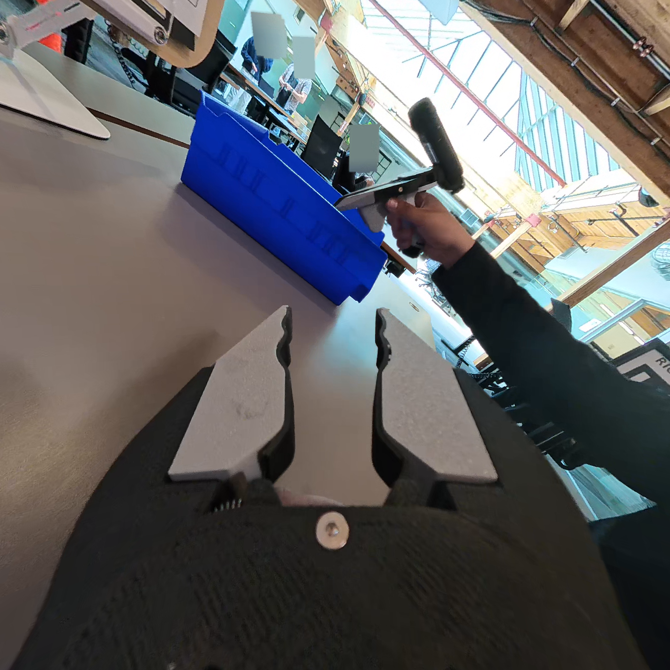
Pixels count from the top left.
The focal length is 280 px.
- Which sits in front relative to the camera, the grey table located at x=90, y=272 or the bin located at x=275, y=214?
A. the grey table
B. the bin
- A
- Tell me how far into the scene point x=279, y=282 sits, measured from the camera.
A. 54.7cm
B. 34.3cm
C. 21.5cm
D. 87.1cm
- B
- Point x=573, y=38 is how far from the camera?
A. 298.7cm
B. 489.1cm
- A
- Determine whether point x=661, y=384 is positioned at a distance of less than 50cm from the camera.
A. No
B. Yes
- A
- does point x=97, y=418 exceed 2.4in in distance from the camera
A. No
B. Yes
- B
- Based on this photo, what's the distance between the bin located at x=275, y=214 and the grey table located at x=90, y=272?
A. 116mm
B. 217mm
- B
